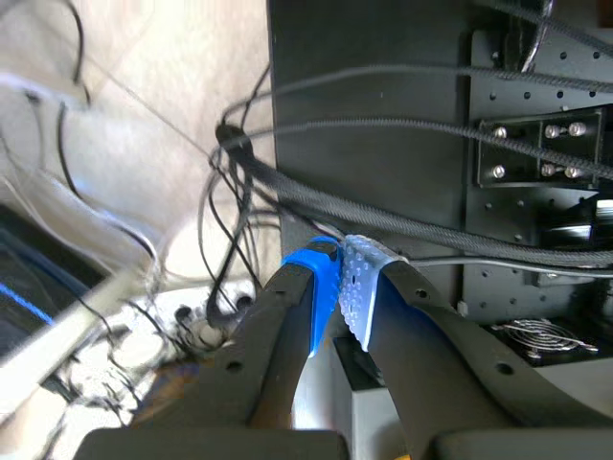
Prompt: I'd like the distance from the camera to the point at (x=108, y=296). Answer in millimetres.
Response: 623 millimetres

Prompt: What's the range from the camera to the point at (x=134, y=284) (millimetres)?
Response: 759 millimetres

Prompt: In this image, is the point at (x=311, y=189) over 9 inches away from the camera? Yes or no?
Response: yes

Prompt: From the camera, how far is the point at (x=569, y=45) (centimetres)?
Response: 30.6 centimetres

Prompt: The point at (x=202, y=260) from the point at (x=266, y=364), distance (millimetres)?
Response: 787 millimetres

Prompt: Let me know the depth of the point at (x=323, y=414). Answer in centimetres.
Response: 36.3 centimetres

